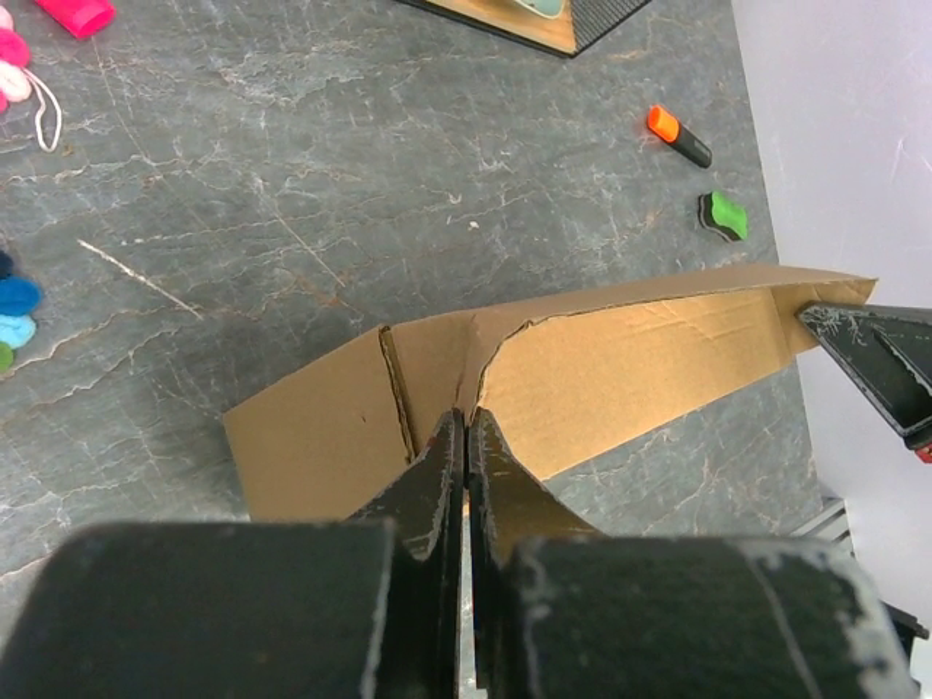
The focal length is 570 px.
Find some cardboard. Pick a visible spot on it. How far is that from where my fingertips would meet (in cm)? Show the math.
Where the fingertips would meet: at (467, 422), depth ≈ 14.9 cm
Cardboard: at (577, 372), depth ≈ 21.4 cm
Ahead = object depth − fingertip depth = 21.4 − 14.9 = 6.5 cm
Right of the fingertips ≈ 4.0 cm
Down from the fingertips ≈ -1.1 cm
Straight-line distance = √(ahead² + right² + down²) = √(6.5² + 4.0² + (-1.1)²) = 7.7 cm
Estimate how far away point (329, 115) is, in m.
0.375
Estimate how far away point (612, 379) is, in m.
0.228
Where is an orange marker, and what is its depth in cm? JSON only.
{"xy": [664, 124], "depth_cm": 58.9}
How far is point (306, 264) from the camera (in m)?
0.352
